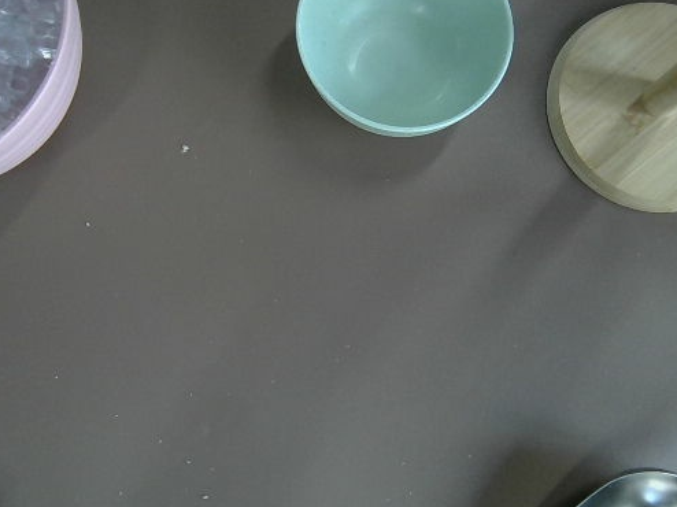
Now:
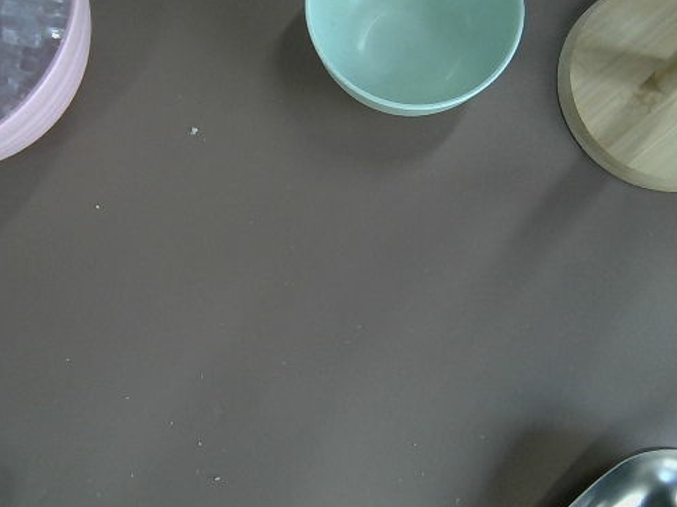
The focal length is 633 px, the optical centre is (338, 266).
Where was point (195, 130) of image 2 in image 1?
[186, 148]
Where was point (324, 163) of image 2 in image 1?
[314, 182]
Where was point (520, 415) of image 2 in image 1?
[507, 435]
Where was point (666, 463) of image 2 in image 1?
[652, 484]
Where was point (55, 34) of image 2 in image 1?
[46, 55]
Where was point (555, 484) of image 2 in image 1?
[542, 503]
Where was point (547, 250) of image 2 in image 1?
[535, 270]
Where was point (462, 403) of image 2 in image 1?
[450, 423]
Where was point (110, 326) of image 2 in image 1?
[99, 344]
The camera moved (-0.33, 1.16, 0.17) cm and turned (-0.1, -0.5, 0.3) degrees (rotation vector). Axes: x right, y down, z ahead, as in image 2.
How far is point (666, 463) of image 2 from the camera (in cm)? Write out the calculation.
Same point in image 1: (652, 484)
Lens distortion: small
Corrected for the turn = (652, 484) rotated by (0.1, 0.5, -0.3) degrees = (660, 482)
Shift in y = 482 - 463 = 19 px
Pixels from centre = 482 - 266 = 216 px
Depth = (focal length * move down - pixels from centre * move ahead) / shift = (633 * 1.16 - 216 * 0.17) / 19 = (734.28 - 36.72) / 19 = 697.56 / 19 = 36.7 cm
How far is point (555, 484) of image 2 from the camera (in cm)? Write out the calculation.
Same point in image 1: (542, 503)
Lens distortion: small
Corrected for the turn = (542, 503) rotated by (0.1, 0.5, -0.3) degrees = (549, 501)
Shift in y = 501 - 484 = 17 px
Pixels from centre = 501 - 266 = 235 px
Depth = (focal length * move down - pixels from centre * move ahead) / shift = (633 * 1.16 - 235 * 0.17) / 17 = (734.28 - 39.95) / 17 = 694.33 / 17 = 40.8 cm
